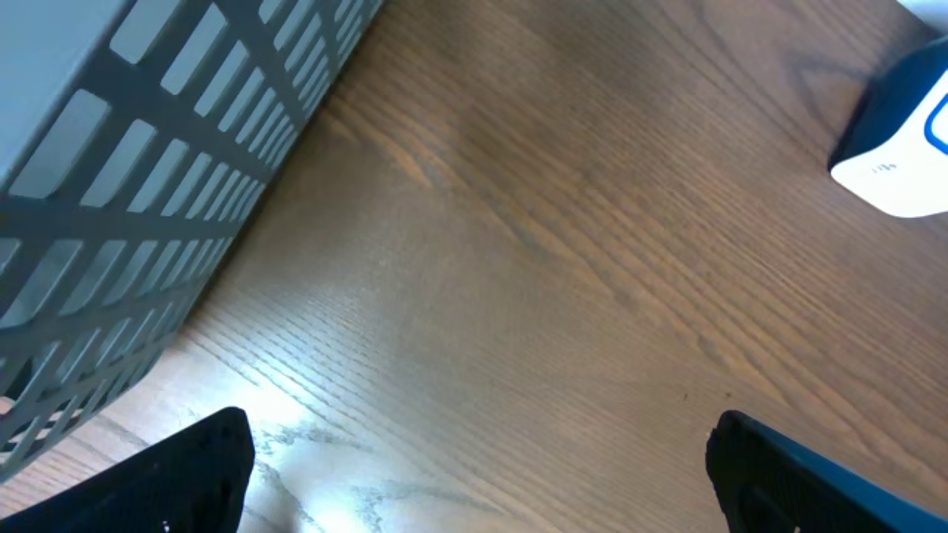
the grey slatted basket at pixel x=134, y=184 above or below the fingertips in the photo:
Above.
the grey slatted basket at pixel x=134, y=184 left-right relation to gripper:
Left.
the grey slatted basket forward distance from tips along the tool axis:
3 inches.
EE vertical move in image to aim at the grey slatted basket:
Up.
